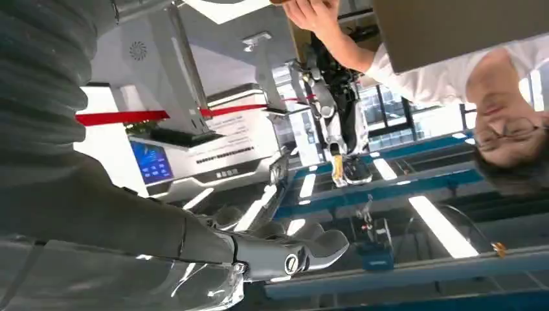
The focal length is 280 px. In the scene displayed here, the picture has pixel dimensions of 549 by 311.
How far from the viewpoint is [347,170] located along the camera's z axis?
2309 millimetres

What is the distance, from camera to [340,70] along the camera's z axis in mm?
2129

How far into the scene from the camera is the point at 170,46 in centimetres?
142.7
